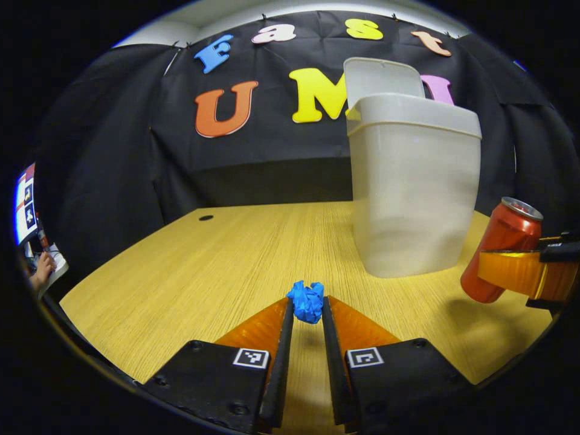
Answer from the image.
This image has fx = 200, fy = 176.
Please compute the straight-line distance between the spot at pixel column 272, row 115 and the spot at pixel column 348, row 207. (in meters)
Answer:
Around 0.466 m.
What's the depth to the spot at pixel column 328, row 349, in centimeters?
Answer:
Estimated at 7.5 cm.
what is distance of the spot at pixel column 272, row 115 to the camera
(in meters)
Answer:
The camera is 0.612 m from the spot at pixel column 272, row 115.
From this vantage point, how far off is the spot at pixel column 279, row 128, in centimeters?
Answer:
Close to 62.4 cm.
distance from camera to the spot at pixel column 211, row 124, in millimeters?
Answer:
It's about 640 mm away.
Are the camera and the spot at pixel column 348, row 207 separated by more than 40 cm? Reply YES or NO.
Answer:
YES
